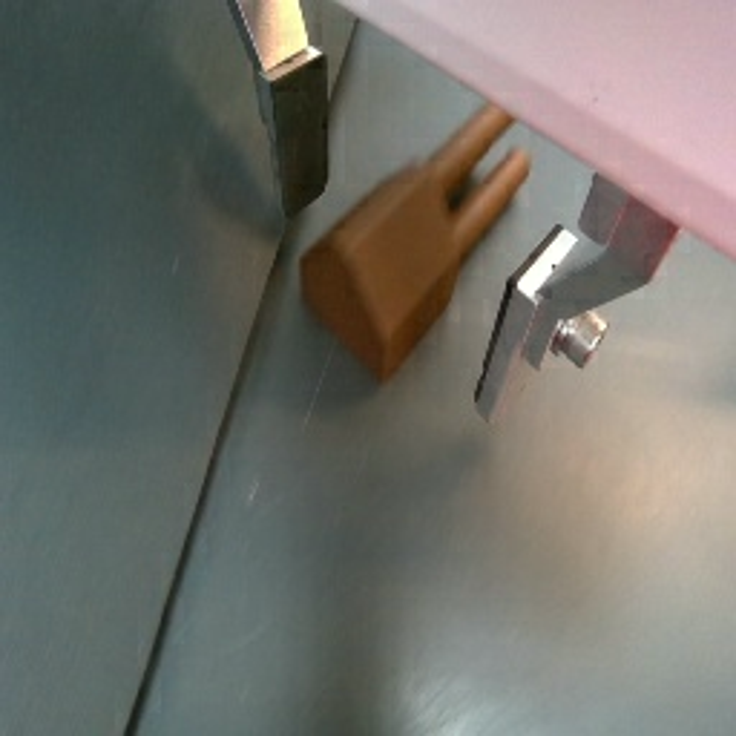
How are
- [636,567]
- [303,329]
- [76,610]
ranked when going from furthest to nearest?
[303,329] → [636,567] → [76,610]

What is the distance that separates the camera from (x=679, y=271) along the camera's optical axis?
0.181m

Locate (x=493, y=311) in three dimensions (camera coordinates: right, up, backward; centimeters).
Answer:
(5.1, 1.7, -17.0)

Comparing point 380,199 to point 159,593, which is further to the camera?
point 380,199

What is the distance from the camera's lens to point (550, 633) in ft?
0.399

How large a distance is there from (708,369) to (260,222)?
0.549 ft

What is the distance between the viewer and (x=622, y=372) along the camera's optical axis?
0.159 meters

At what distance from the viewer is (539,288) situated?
0.103 m

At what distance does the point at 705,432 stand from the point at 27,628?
19.6 centimetres

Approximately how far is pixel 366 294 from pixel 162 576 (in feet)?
0.267

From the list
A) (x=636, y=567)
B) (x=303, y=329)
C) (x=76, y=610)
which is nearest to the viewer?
(x=76, y=610)

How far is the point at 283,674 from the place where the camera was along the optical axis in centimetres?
11.6

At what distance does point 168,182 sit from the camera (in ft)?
0.461

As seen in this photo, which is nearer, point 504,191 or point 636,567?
point 636,567

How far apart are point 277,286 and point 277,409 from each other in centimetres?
4.2

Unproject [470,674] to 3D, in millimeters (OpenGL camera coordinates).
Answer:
(29, -60, -117)

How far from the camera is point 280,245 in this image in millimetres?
184

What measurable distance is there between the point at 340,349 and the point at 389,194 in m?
0.044

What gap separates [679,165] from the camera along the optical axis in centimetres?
5.6

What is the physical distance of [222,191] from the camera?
0.156 metres

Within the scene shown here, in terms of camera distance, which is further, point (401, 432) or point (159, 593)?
point (401, 432)

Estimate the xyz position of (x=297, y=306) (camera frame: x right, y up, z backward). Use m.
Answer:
(-0.023, 0.018, -0.170)

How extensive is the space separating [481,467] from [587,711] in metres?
0.055
